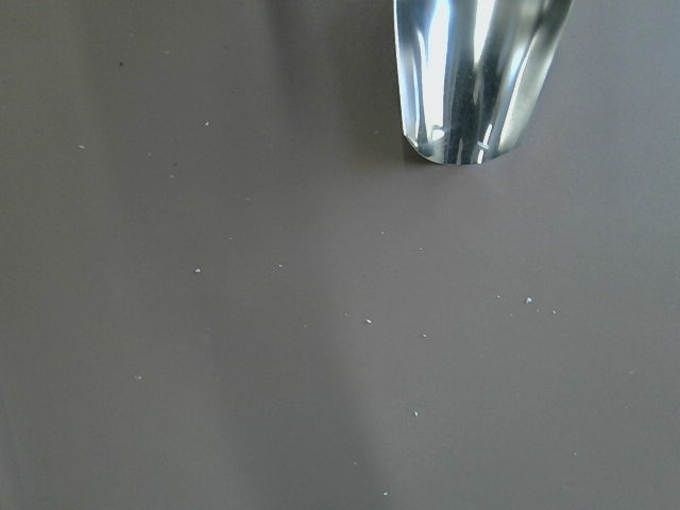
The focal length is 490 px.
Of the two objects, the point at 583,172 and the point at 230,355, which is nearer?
the point at 583,172

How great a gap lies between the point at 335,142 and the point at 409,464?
0.722 ft

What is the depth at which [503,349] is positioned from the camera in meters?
0.320

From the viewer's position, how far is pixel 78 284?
1.101ft

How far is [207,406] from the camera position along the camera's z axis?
33.7cm

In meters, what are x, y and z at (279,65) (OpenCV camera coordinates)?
(-0.039, -0.120, 0.314)

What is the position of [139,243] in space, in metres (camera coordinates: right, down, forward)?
(-0.136, -0.006, 0.330)

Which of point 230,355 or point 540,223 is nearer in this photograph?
point 540,223

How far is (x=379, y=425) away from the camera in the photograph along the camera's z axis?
1.083ft

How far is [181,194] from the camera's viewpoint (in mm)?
326

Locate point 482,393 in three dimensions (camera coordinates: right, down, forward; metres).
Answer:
(0.093, 0.092, 0.324)

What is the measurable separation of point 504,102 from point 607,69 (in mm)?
73

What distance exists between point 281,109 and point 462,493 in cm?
28.2

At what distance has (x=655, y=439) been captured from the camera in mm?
319

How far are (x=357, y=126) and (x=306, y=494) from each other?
0.821 feet

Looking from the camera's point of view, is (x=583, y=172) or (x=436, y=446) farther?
(x=436, y=446)

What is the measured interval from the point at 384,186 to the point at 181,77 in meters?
0.150

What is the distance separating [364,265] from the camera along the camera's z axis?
0.322 metres

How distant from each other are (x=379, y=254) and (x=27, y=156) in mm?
246

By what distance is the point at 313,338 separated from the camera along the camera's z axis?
0.328 metres

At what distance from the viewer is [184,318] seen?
0.333 metres
